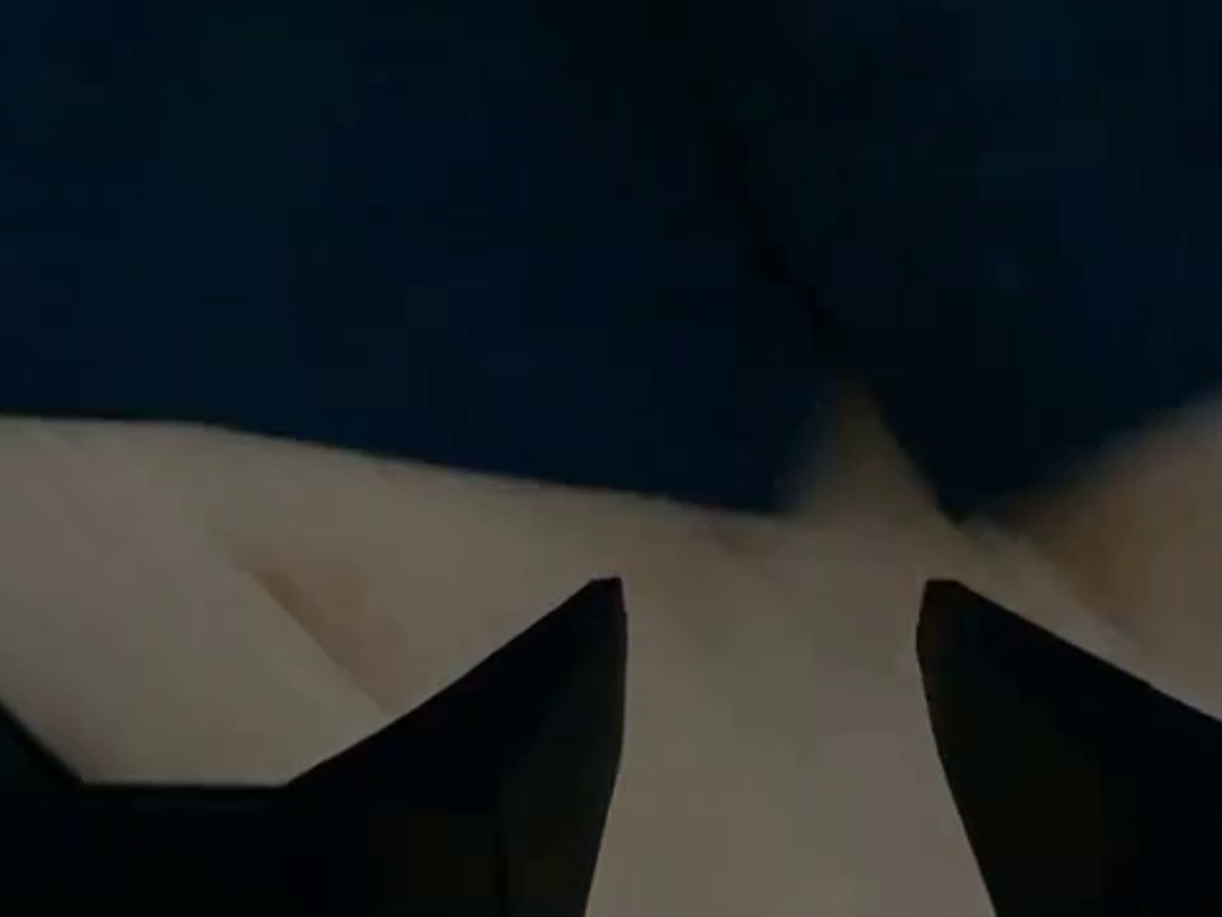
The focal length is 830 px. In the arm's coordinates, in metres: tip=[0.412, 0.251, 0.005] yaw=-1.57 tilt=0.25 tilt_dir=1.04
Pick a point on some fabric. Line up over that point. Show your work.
Fabric: at (332, 220)
Going straight down, the gripper lands at: (784, 576)
Offset right in the image ~ -0.068 m
Offset up in the image ~ 0.050 m
Image right, in the arm's axes = (cos(yaw), sin(yaw)) = (cos(-1.57), sin(-1.57)) = (0.001, -1.000)
Image up, in the arm's axes = (-sin(yaw), cos(yaw)) = (1.000, 0.001)
Move = offset right * image right + offset up * image up = -0.068 * (0.001, -1.000) + 0.050 * (1.000, 0.001) = (0.050, 0.068) m
Target = tip + move = (0.412, 0.251) + (0.050, 0.068) = (0.462, 0.319) m
Distance to move = sqrt(0.050**2 + 0.068**2) = 0.084 m
Lined up to begin with (within 0.02 m)? 0.084 >= 0.02, so no
